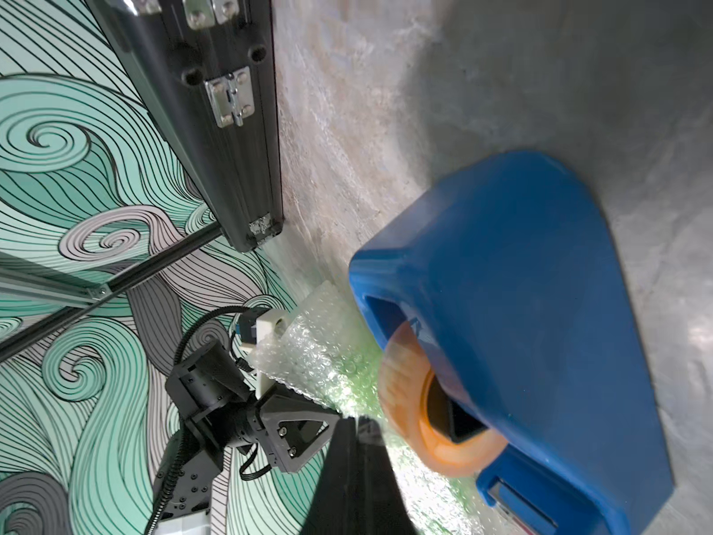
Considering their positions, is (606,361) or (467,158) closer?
(606,361)

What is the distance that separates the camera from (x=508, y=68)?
0.07 metres

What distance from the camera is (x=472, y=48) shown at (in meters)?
0.08

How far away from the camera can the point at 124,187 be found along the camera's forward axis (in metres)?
0.49

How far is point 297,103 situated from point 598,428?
190mm

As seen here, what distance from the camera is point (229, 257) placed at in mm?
778

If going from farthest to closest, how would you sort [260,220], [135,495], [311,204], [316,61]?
[135,495] > [260,220] > [311,204] > [316,61]

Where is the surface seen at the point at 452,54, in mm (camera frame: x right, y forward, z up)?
(27, 85, 56)

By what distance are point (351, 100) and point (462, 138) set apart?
60 millimetres

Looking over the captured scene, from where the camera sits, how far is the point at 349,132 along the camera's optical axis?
0.15 metres

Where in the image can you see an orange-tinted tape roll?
(408,402)

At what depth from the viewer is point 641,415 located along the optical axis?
84mm

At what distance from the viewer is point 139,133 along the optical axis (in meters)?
0.42

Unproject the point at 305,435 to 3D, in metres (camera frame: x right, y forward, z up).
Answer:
(-0.048, 0.287, -0.150)

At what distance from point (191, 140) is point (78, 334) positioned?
0.74 meters

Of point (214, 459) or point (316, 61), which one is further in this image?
point (214, 459)

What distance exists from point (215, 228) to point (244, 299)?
0.19 meters

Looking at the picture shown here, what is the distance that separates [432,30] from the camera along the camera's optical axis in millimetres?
86
